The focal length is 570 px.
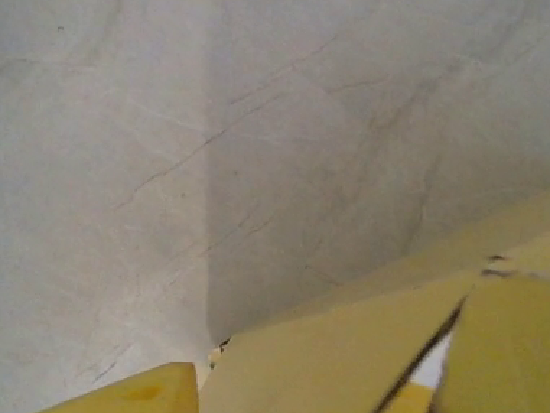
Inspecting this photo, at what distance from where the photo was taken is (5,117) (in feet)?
0.574

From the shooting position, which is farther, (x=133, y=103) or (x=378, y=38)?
(x=378, y=38)

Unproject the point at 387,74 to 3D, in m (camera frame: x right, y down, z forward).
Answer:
(0.046, -0.054, 0.229)

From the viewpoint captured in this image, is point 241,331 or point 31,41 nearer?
point 31,41

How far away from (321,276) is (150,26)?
0.111 metres

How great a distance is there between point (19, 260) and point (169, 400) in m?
0.122

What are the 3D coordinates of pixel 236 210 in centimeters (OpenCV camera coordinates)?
(-1.4, 0.1, 20.6)

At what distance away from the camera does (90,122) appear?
0.607 ft

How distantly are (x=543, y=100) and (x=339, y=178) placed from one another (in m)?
0.113

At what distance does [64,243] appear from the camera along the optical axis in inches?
7.21

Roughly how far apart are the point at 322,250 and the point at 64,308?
0.314 ft

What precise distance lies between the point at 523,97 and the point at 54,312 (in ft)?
0.709

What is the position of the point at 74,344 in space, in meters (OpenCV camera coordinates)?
(-0.066, 0.045, 0.186)

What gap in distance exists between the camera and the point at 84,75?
18.4 cm

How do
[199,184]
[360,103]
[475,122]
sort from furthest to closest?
[475,122], [360,103], [199,184]

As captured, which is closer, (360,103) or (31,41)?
(31,41)

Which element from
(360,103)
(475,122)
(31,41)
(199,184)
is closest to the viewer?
(31,41)

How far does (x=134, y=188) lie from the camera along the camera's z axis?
0.628 feet

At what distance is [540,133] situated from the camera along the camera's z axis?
26.2 cm

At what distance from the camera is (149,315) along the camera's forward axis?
195mm

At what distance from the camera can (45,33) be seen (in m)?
0.179

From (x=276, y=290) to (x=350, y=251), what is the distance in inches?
1.34

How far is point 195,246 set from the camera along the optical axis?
201 millimetres
